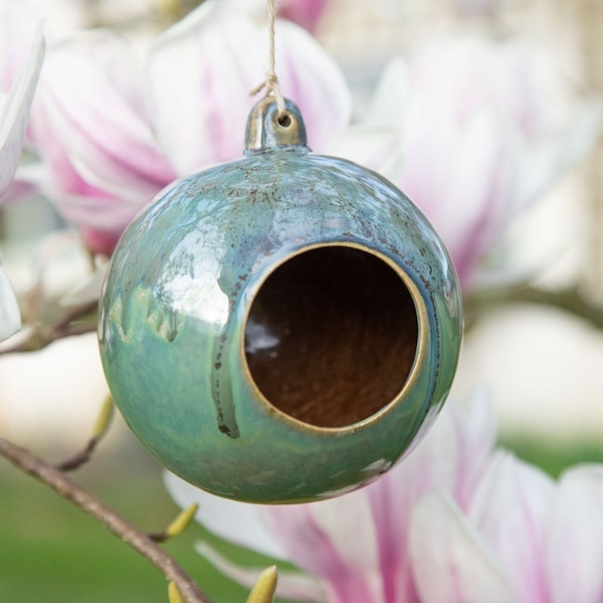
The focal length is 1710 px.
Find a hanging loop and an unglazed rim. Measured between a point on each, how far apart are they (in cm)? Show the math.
Hanging loop: at (274, 127), depth ≈ 58.8 cm
Unglazed rim: at (412, 370), depth ≈ 55.4 cm
Gap in the image plane ≈ 9.4 cm
Depth gap = 58.8 − 55.4 = 3.4 cm
Total distance = √(gap in the image plane² + depth gap²) = √(9.4² + 3.4²) = 10.0 cm
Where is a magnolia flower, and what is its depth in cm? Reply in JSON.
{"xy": [475, 137], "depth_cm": 71.6}
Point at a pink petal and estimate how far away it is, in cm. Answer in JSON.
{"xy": [96, 120], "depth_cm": 66.4}
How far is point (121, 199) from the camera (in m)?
0.68
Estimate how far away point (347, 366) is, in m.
0.61
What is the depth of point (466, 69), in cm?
84.2
